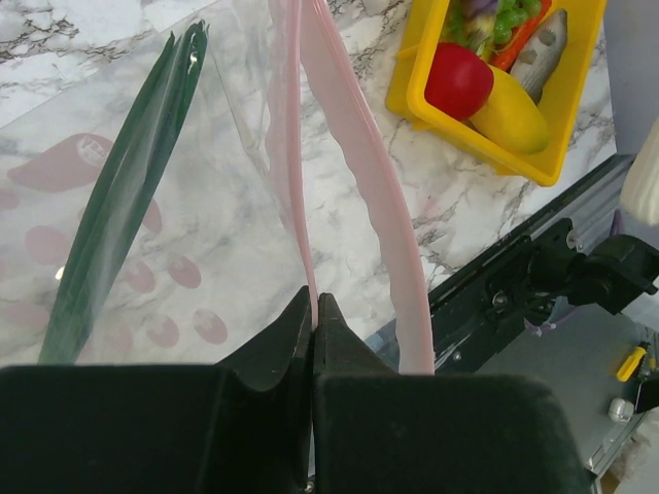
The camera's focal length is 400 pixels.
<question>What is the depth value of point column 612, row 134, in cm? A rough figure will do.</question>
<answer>About 65 centimetres.</answer>
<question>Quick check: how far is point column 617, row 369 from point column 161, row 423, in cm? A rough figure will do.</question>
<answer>About 96 centimetres.</answer>
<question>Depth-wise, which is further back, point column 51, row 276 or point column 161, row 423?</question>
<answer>Point column 51, row 276.</answer>
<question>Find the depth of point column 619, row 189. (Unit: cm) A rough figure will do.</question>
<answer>About 69 centimetres.</answer>
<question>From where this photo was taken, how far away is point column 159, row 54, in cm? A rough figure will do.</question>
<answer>About 30 centimetres.</answer>
